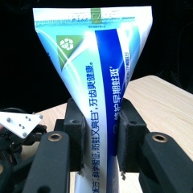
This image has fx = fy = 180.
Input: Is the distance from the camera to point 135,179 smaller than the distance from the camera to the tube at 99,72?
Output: No
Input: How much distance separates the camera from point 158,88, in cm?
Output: It's roughly 59.2 centimetres from the lens.
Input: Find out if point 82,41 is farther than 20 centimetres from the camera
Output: No
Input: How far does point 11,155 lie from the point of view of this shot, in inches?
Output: I'd say 11.8 inches.
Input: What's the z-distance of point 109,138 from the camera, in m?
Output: Looks like 0.086 metres.
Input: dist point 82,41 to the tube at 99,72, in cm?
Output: Roughly 1.7 centimetres in a straight line.
